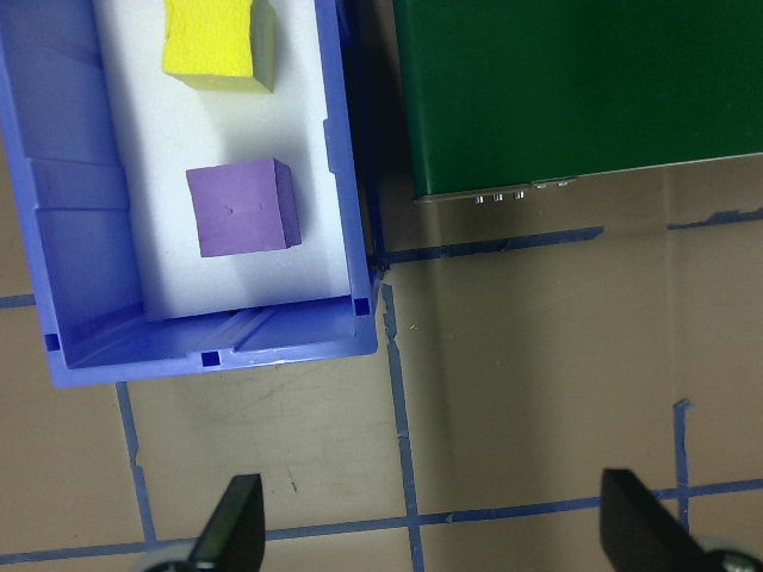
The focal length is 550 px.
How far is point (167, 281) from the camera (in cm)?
43.5
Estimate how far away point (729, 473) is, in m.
0.482
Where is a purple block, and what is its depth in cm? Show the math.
Location: (244, 207)
Edges: (195, 215), (293, 200)
Span in pixels = √((293 - 195)² + (215 - 200)²) = 99 px
True span ≈ 6.9 cm
Depth = focal length · true span / span in pixels = 550 · 6.9 / 99 = 38.3 cm
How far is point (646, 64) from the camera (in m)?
0.367
